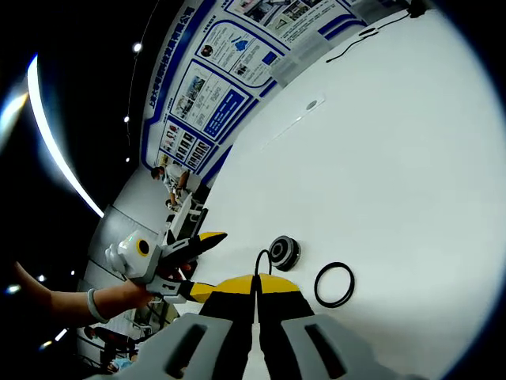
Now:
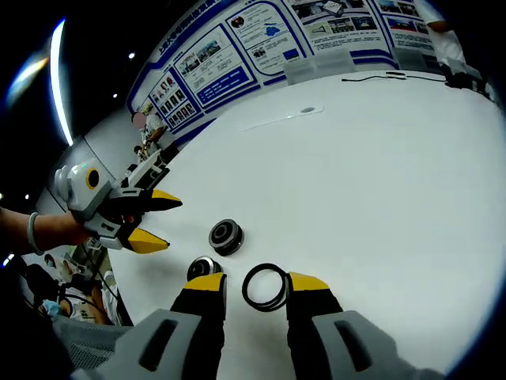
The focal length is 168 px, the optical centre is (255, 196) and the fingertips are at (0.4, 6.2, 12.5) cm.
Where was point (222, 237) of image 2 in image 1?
[280, 255]
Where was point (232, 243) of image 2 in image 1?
[291, 257]
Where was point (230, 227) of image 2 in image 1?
[285, 243]
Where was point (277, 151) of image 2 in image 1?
[302, 155]
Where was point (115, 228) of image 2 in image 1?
[176, 286]
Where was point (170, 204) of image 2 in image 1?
[217, 239]
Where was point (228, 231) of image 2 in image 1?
[284, 247]
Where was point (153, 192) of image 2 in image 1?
[200, 236]
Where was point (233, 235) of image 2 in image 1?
[290, 249]
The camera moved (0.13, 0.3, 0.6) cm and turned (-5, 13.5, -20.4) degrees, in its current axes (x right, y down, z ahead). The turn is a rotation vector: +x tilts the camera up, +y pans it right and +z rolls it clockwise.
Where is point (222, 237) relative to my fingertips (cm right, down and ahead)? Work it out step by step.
Same point in image 1: (280, 255)
Lens distortion: small
Without the rotation = (280, 255) rotated by (5, -13.5, 20.4) degrees = (222, 237)
Disparity in x = 222 - 222 = 0 px, too small to triangulate
Estimated depth ≈ 18.7 cm
Right of the camera ≈ -3.9 cm
Down from the camera ≈ 4.8 cm
From the fingertips = (right, down, depth) - fingertips = (-3.9, 4.8, 18.7) - (0.4, 6.2, 12.5) = (-4.3, -1.4, 6.2) cm
Between the fingers? no
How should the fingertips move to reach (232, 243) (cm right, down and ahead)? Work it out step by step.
Same point in image 1: (291, 257)
Lens distortion: small
Without the rotation = (291, 257) rotated by (5, -13.5, 20.4) degrees = (231, 242)
Disparity in x = 231 - 232 = -1 px, too small to triangulate
Estimated depth ≈ 18.2 cm
Right of the camera ≈ -2.7 cm
Down from the camera ≈ 5.3 cm
From the fingertips = (right, down, depth) - fingertips = (-2.7, 5.3, 18.2) - (0.4, 6.2, 12.5) = (-3.1, -0.9, 5.7) cm
Between the fingers? no
